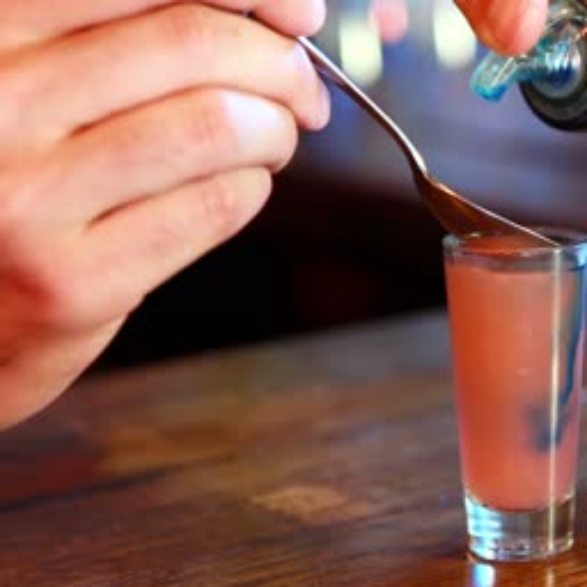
which farther point (102, 216) vs point (368, 510): point (368, 510)
direct distance point (368, 510)–the metal spoon at (423, 177): 12.6 centimetres
the shot glass at (517, 388) / point (102, 216) distance: 13.4 centimetres
